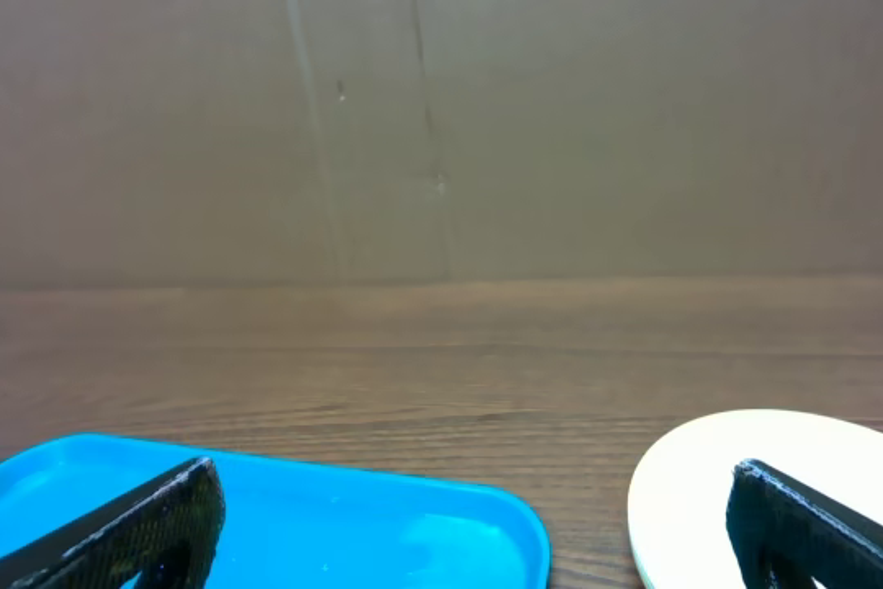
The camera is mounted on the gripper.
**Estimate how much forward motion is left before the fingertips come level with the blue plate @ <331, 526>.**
16.7 cm.

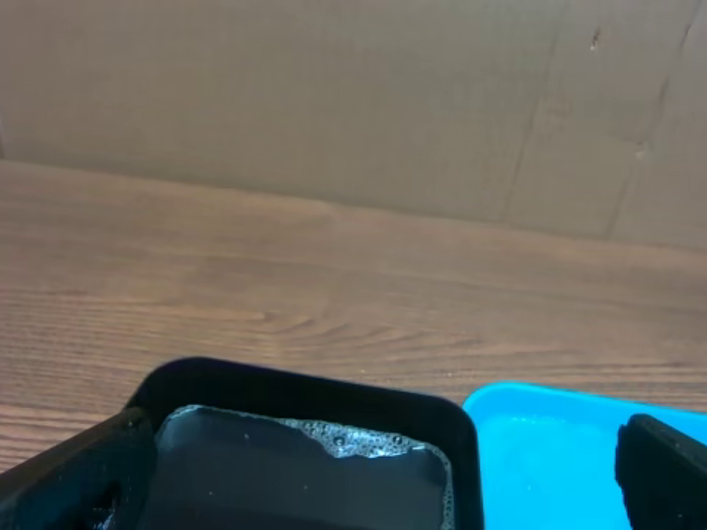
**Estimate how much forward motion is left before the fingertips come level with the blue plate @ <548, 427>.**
17.5 cm.

